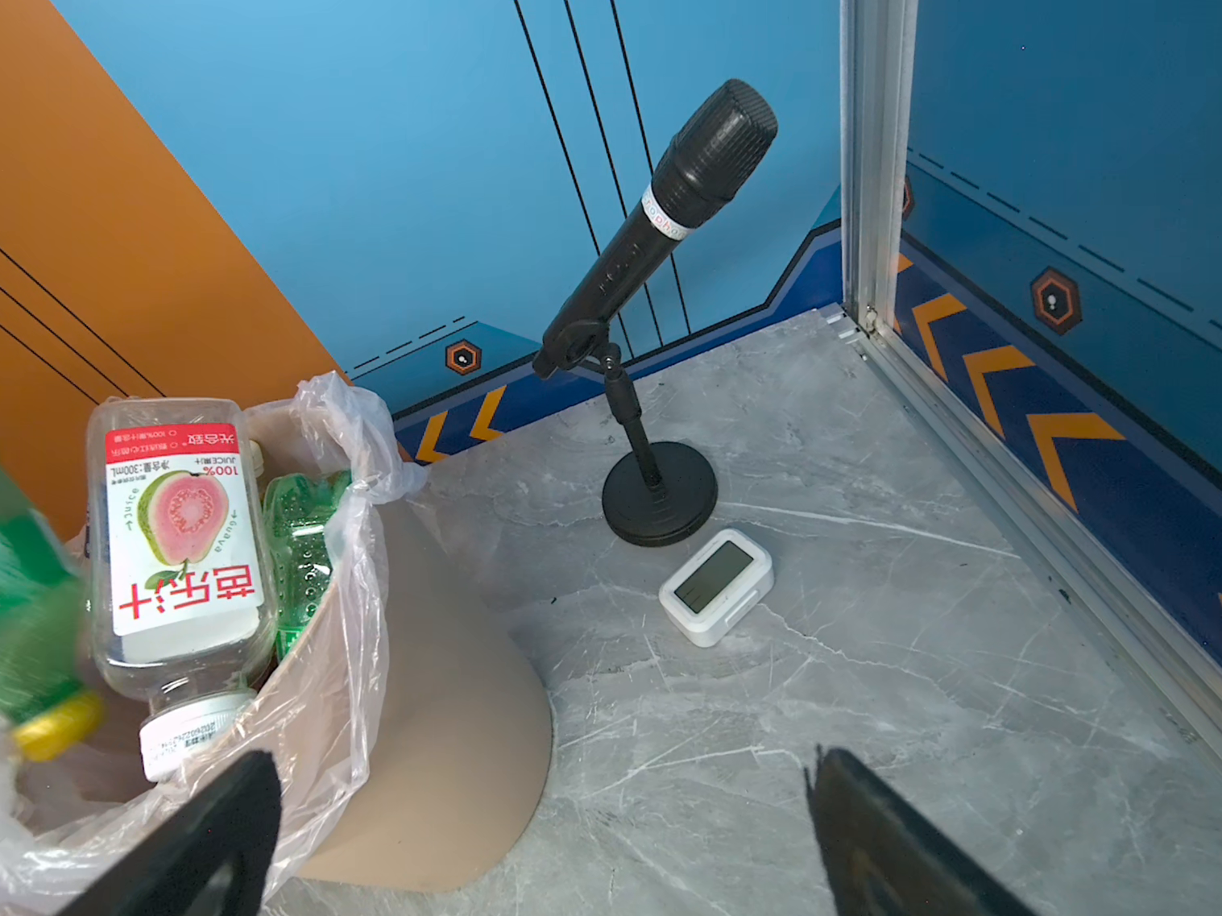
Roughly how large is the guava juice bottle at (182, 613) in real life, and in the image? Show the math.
Actual size ~ 15.2 cm
Endpoints: (176, 399), (187, 756)
Apparent size = sqrt((187 - 176)**2 + (756 - 399)**2) = 357 px
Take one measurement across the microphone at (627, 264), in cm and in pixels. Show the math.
Actual size ~ 22.6 cm
Endpoints: (541, 377), (759, 95)
Apparent size = sqrt((759 - 541)**2 + (377 - 95)**2) = 356 px
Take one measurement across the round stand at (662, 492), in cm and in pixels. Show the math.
Actual size ~ 11.3 cm
Endpoints: (606, 519), (713, 470)
Apparent size = sqrt((713 - 606)**2 + (519 - 470)**2) = 118 px
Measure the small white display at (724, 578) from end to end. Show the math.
Actual size ~ 9.1 cm
Endpoints: (677, 626), (758, 545)
Apparent size = sqrt((758 - 677)**2 + (626 - 545)**2) = 115 px
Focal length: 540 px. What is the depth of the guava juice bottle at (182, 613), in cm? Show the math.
Distance = focal length * actual size / apparent size = 540 * 15.2 / 357 = 23.0 cm
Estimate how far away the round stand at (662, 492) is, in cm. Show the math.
Distance = focal length * actual size / apparent size = 540 * 11.3 / 118 = 51.7 cm
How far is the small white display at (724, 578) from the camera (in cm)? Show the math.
Distance = focal length * actual size / apparent size = 540 * 9.1 / 115 = 42.7 cm
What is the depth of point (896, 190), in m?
0.524
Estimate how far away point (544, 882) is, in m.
0.387
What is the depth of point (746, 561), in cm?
44.0
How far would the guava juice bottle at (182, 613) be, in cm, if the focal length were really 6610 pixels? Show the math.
Distance = focal length * actual size / apparent size = 6610 * 15.2 / 357 = 281.4 cm
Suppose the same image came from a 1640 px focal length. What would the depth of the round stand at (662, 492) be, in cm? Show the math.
Distance = focal length * actual size / apparent size = 1640 * 11.3 / 118 = 157.1 cm
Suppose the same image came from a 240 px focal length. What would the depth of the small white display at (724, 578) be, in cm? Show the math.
Distance = focal length * actual size / apparent size = 240 * 9.1 / 115 = 19.0 cm
